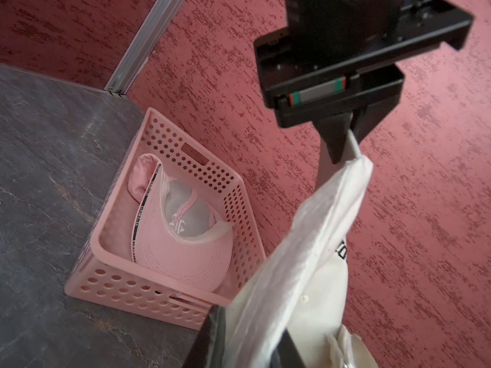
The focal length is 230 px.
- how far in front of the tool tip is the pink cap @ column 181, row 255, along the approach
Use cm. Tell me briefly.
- Approx. 19.5 centimeters.
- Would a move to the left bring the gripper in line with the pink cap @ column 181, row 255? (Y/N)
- Y
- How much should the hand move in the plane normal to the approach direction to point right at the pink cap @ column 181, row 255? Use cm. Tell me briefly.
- The gripper should go 8.7 centimeters left and 14.5 centimeters down.
